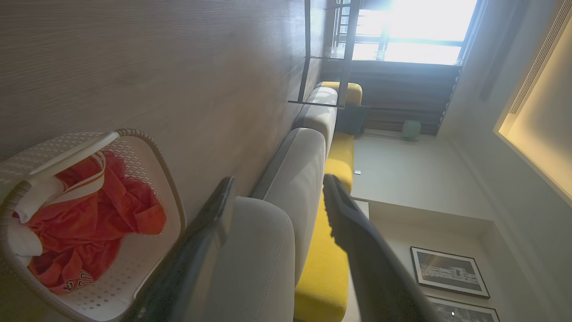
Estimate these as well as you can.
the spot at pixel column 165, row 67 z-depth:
57.4 centimeters
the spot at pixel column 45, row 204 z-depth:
28.8 centimeters
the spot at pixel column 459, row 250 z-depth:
258.9 centimeters
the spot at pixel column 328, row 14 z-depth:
303.2 centimeters
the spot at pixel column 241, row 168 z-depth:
110.8 centimeters
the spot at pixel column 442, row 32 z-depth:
333.9 centimeters
